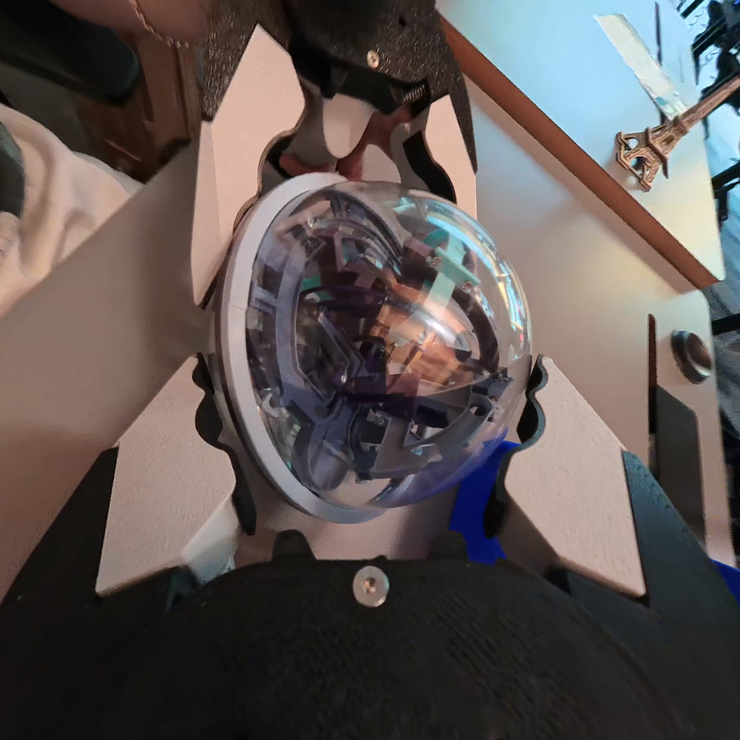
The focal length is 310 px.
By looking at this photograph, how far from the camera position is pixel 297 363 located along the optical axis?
108mm

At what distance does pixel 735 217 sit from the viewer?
3155 mm

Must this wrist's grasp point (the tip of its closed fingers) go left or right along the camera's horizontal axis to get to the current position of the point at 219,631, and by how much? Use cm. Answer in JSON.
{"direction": "left", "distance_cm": 2.2}

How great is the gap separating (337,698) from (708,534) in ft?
1.916

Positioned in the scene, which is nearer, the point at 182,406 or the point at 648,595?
the point at 648,595

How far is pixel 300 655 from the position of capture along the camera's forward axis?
1.68 inches

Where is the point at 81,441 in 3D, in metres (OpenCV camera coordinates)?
(-0.160, 0.040, 0.172)

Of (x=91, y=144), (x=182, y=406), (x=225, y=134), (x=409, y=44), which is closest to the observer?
(x=182, y=406)

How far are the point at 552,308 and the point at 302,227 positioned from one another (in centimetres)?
36.3

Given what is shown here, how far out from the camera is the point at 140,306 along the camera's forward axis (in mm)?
200

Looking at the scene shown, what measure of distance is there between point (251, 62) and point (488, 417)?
0.515 ft

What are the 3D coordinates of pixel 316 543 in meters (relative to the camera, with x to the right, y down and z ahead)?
(-0.036, 0.116, 0.207)

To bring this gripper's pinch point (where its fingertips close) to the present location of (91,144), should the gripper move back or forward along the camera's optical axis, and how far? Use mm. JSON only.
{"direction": "forward", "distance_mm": 584}

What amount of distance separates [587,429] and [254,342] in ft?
0.339

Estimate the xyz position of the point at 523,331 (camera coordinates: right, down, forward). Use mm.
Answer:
(62, -15, 124)

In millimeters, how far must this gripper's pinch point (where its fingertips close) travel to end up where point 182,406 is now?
86

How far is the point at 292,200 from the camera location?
0.120 m

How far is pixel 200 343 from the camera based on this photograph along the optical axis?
21.0 centimetres

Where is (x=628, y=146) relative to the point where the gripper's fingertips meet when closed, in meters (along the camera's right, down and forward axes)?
(0.447, -0.371, 0.383)

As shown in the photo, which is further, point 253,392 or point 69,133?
point 69,133

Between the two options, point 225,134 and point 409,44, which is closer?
point 225,134

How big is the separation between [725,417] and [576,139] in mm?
2249

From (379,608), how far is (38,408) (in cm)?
21.8

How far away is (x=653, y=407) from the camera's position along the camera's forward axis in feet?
1.386

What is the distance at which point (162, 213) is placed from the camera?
221mm

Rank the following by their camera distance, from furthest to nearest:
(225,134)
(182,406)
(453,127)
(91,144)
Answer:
(91,144) > (453,127) > (225,134) > (182,406)

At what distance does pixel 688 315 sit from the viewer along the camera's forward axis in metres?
0.532
